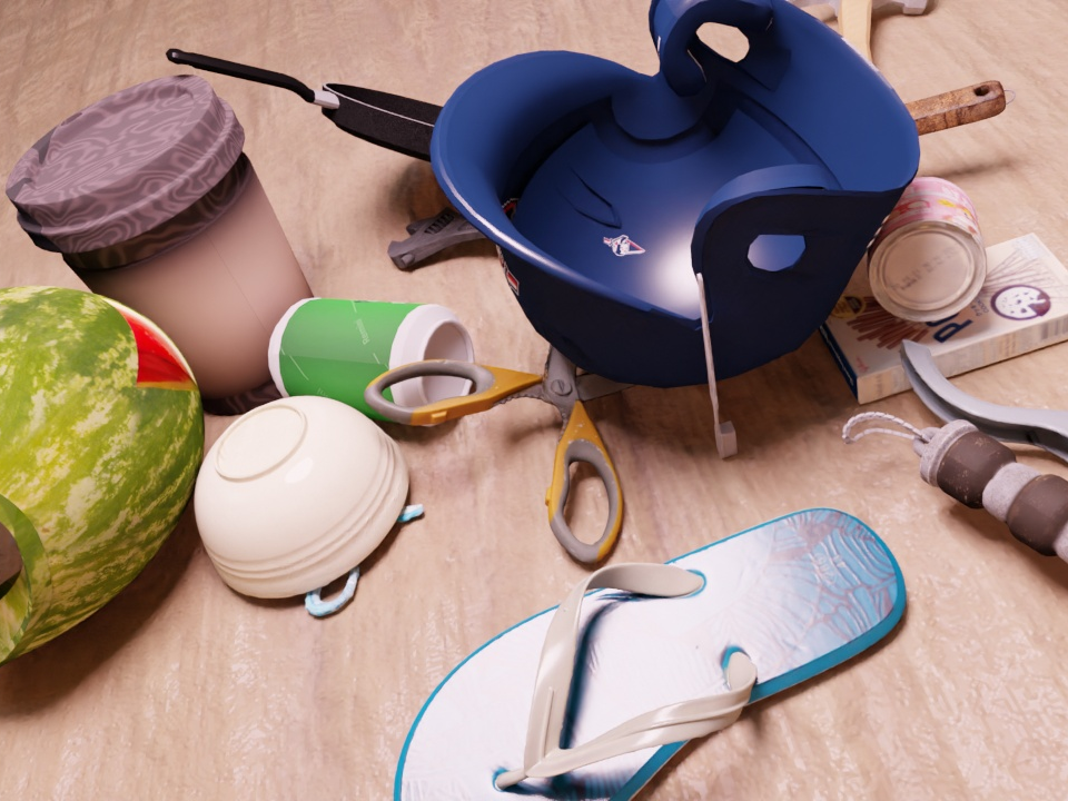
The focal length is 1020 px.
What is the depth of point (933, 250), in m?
0.59
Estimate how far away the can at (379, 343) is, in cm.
75.8
